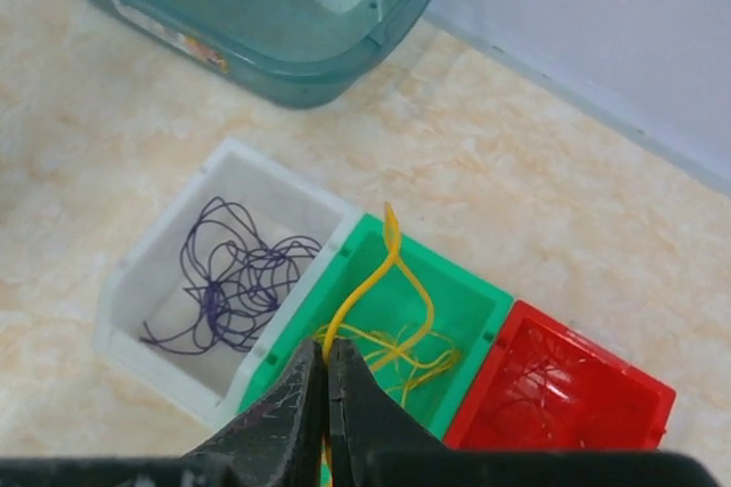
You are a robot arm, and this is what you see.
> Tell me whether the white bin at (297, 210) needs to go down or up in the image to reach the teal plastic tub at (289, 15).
Up.
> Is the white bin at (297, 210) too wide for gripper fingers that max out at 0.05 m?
Yep.
